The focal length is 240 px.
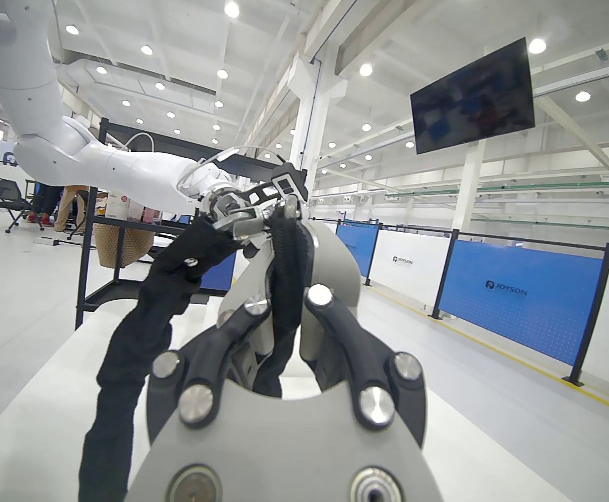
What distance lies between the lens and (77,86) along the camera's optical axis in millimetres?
4388

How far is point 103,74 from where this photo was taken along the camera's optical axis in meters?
4.170

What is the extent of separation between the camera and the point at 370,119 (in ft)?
14.978

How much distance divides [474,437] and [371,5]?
3.838 metres

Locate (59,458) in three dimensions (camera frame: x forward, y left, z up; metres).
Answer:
(0.186, 0.220, -0.188)

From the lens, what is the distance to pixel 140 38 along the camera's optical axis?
3.302 meters

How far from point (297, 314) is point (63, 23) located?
18.967 feet

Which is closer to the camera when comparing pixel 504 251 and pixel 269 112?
pixel 504 251

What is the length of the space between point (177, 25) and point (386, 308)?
4931 mm

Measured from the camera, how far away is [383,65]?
3266 mm

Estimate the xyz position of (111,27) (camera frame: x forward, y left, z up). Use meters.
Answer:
(3.071, 2.892, 3.362)

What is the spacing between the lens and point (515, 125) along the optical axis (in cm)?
252.7

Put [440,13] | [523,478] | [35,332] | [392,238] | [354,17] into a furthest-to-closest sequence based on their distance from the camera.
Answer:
1. [392,238]
2. [354,17]
3. [440,13]
4. [35,332]
5. [523,478]

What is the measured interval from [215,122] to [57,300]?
17.461 ft

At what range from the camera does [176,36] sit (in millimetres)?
3244

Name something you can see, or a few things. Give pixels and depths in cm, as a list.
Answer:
- sleeve (286,267): 10.9 cm

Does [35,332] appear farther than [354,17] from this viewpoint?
No

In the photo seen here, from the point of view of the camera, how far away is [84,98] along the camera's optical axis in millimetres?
4668
